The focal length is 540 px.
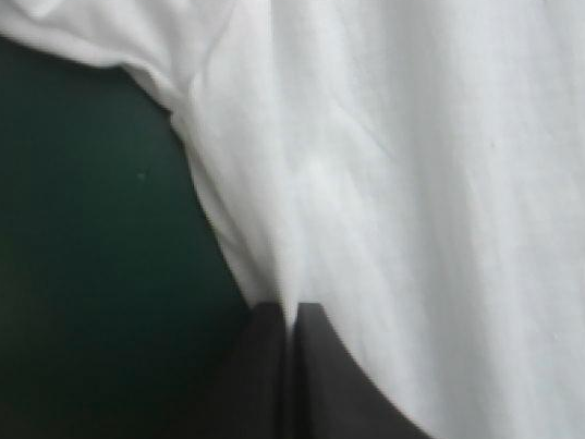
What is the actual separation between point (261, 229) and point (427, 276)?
0.044 m

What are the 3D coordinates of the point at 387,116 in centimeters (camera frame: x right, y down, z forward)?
(2.3, -2.5, 13.1)

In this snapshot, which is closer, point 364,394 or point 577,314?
point 364,394

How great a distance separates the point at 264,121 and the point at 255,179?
0.013 metres

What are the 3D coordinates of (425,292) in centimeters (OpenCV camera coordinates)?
(3.3, 1.8, 13.4)

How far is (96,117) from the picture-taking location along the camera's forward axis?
0.116m

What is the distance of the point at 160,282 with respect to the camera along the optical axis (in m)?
0.119

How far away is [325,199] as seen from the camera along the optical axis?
0.414 ft

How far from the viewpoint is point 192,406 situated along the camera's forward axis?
79 mm

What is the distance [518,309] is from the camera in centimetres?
13.7

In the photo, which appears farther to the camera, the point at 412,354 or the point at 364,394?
the point at 412,354

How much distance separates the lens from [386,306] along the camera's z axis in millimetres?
131

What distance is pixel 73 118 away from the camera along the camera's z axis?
0.114m

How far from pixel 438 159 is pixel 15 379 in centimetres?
10.6

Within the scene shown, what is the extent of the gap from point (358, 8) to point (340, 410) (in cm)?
9.3

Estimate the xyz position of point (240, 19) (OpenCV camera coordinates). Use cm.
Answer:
(-1.2, -4.5, 12.0)

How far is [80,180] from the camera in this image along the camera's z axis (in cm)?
11.5

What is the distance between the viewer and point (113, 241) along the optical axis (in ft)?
0.382

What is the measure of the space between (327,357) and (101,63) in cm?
7.7

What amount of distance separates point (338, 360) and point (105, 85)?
76mm
